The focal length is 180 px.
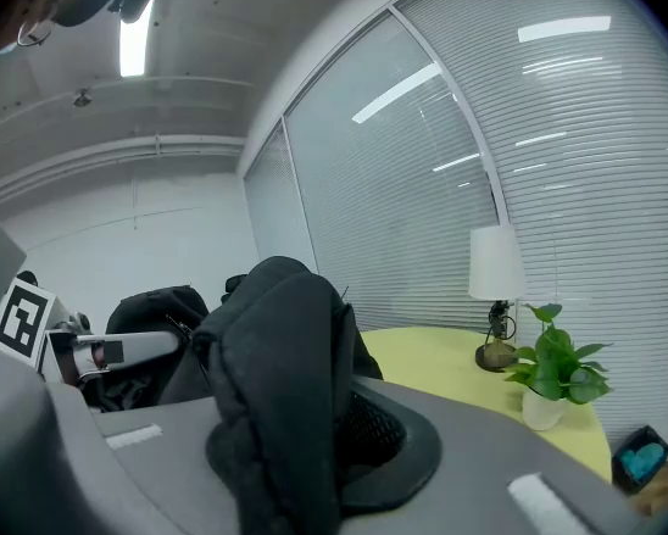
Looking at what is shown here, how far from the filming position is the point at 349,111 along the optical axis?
2.852ft

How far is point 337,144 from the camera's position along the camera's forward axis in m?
0.98

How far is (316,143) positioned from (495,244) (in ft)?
3.86

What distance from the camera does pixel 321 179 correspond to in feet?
3.72

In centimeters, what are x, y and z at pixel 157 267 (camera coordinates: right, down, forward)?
(-198.2, -2.7, 159.5)

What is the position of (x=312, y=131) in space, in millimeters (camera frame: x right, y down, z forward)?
(-140, -935, 1102)

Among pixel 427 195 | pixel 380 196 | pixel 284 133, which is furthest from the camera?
pixel 284 133

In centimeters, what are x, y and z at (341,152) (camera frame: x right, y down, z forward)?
(4.7, -66.0, 97.3)

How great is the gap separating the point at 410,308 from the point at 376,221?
0.47 metres

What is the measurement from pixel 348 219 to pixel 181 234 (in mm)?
2023

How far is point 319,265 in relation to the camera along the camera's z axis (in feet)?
4.25

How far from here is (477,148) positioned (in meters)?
0.52

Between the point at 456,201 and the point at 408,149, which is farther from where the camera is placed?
the point at 408,149

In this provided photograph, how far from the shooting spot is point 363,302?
1.06 metres

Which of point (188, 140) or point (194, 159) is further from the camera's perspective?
point (194, 159)

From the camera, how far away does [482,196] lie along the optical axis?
0.55 m

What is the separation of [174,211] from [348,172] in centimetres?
215.0

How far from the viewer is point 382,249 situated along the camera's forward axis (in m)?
0.91

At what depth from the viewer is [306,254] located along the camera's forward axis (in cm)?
138.8

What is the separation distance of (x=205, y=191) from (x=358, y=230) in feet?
7.20

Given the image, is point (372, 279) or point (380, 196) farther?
point (372, 279)

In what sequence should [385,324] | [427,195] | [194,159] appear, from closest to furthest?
[427,195]
[385,324]
[194,159]

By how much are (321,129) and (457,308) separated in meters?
1.27
